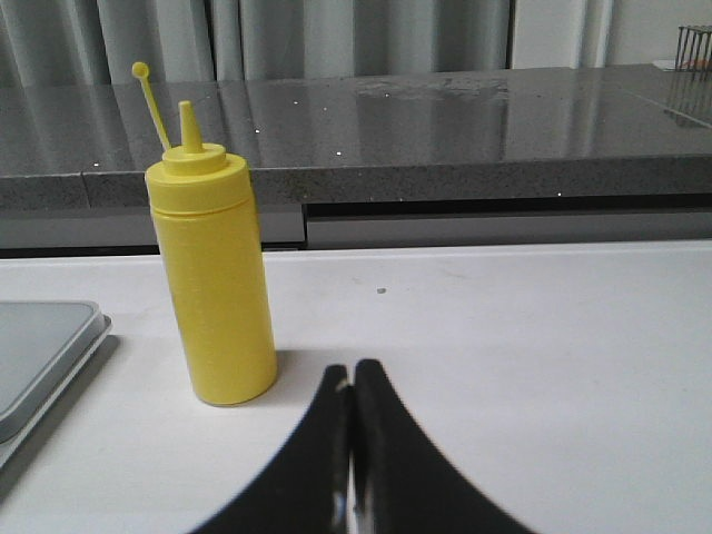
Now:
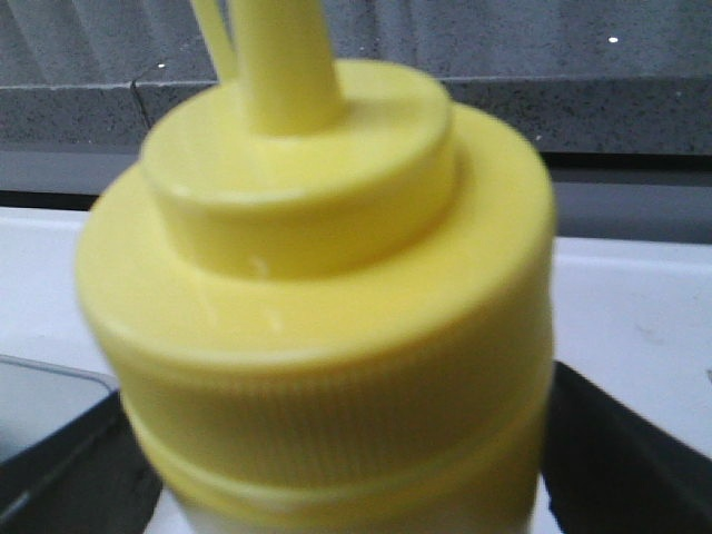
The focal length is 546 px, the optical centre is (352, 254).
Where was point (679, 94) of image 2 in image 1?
[360, 174]
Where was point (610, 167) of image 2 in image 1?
[345, 213]
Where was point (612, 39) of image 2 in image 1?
[338, 153]
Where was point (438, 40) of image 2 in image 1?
[257, 153]
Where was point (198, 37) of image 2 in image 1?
[118, 149]
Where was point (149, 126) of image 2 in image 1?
[89, 197]
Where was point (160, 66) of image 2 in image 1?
[96, 165]
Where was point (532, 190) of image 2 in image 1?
[240, 164]
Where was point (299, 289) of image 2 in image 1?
[196, 175]
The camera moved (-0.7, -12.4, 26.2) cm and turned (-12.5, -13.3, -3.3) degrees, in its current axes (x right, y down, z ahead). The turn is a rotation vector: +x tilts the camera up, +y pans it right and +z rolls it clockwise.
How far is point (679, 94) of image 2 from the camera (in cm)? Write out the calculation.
Match in image 1: (360, 174)
Lens distortion: small
Without the rotation = (360, 174) rotated by (12.5, 13.3, 3.3) degrees = (503, 45)
Shift in x = 503 - 679 = -176 px
Pixels from centre = 503 - 352 = 151 px
Depth = (focal length * move right - pixels from centre * move ahead) / shift = (546 * (-0.7) - 151 * 26.2) / (-176) = (-382.2 - 3956.2) / (-176) = -4338.4 / (-176) = 24.6 cm
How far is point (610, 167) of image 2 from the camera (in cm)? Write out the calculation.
Match in image 1: (345, 213)
Lens distortion: small
Without the rotation = (345, 213) rotated by (12.5, 13.3, 3.3) degrees = (483, 89)
Shift in x = 483 - 610 = -127 px
Pixels from centre = 483 - 352 = 131 px
Depth = (focal length * move right - pixels from centre * move ahead) / shift = (546 * (-0.7) - 131 * 26.2) / (-127) = (-382.2 - 3432.2) / (-127) = -3814.4 / (-127) = 30.0 cm
